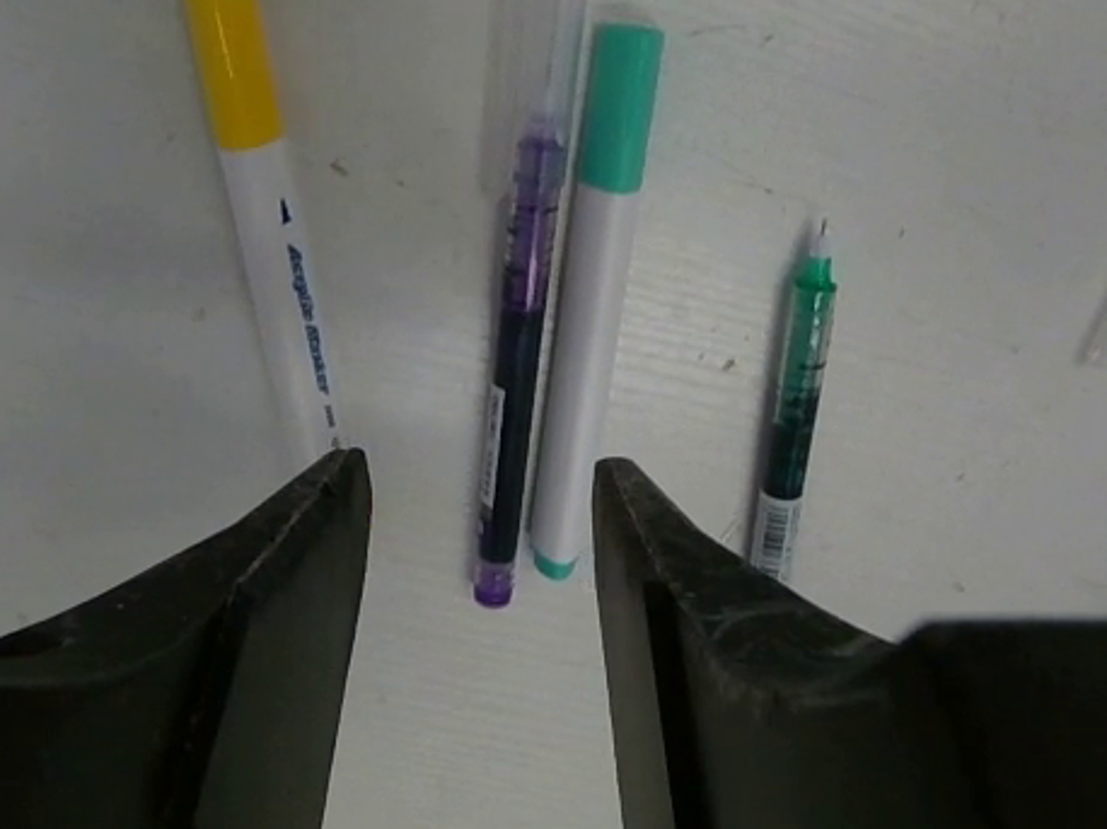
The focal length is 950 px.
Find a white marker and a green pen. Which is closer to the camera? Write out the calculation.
White marker: at (629, 51), depth ≈ 17.5 cm
Green pen: at (810, 317), depth ≈ 20.1 cm
Depths: 17.5 < 20.1
Closer to the camera: white marker
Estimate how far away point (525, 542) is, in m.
0.228
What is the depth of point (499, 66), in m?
0.179
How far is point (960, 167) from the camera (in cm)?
19.7
